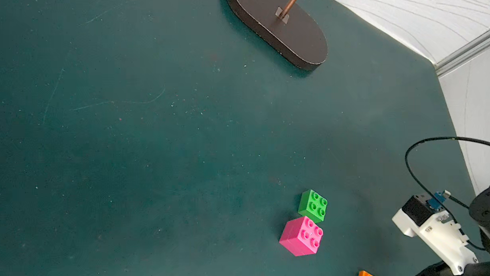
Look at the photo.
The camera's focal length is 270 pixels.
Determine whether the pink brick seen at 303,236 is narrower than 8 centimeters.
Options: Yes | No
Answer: Yes
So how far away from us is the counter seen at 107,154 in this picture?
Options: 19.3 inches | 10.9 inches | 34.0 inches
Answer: 10.9 inches
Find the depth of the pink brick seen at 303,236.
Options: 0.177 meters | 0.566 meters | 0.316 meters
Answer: 0.316 meters
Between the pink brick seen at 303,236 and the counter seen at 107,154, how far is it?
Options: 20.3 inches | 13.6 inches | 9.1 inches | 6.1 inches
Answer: 9.1 inches
